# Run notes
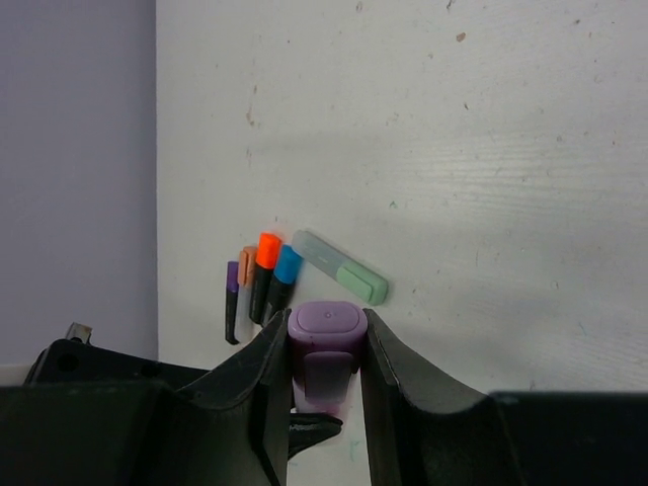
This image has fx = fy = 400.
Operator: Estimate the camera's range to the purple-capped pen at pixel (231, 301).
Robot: ~486 mm
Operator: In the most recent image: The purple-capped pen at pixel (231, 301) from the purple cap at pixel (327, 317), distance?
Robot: ~390 mm
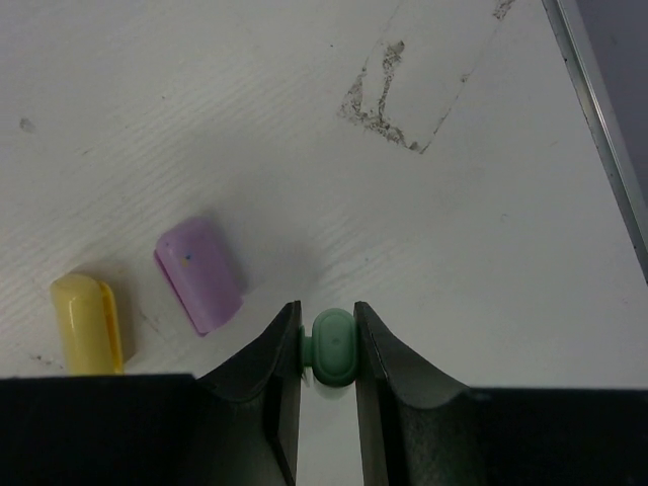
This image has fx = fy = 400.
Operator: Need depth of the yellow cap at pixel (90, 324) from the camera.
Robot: ~140 mm
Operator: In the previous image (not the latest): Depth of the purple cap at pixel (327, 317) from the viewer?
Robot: ~117 mm
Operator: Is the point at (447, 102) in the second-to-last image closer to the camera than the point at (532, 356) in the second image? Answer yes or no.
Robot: no
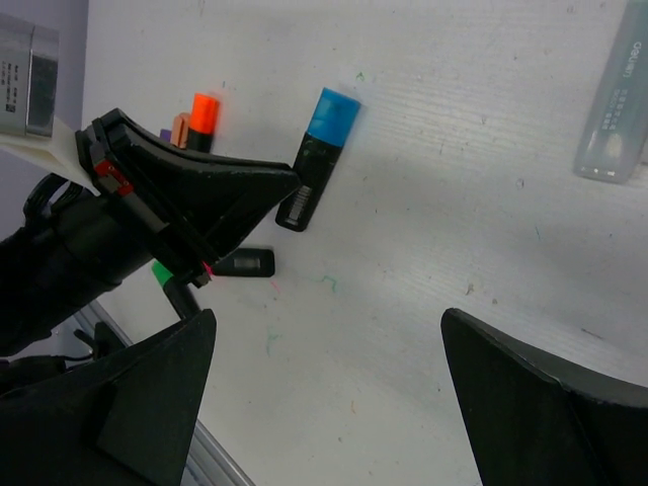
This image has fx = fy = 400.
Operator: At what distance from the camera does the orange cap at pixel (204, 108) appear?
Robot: ~368 mm
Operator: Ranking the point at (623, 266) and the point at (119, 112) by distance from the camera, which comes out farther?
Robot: the point at (119, 112)
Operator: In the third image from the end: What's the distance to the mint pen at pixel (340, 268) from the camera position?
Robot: ~339 mm
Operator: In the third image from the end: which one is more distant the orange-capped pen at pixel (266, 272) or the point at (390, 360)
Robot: the orange-capped pen at pixel (266, 272)
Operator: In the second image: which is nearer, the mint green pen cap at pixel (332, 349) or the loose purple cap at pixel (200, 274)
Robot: the mint green pen cap
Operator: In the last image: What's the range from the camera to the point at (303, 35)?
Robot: ~300 mm
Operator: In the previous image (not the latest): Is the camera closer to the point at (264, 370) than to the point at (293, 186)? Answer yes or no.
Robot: yes
